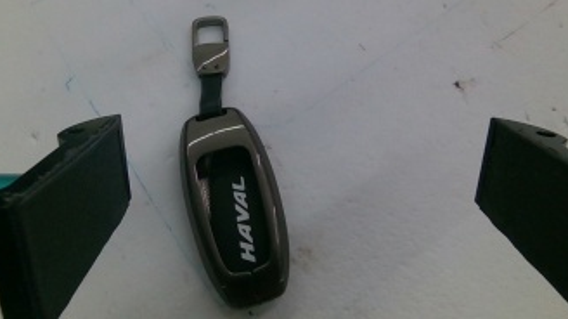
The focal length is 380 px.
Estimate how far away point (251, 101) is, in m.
0.203
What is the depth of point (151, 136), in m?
0.192
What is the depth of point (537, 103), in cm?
20.5
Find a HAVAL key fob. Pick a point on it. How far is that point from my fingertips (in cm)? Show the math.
Where the fingertips would meet: at (299, 132), depth ≈ 11.2 cm
HAVAL key fob: at (231, 186), depth ≈ 16.5 cm
Forward = object depth − fingertip depth = 16.5 − 11.2 = 5.3 cm
Right of the fingertips ≈ -2.5 cm
Down from the fingertips ≈ 2.7 cm
Distance = √(forward² + right² + down²) = √(5.3² + (-2.5)² + 2.7²) = 6.5 cm
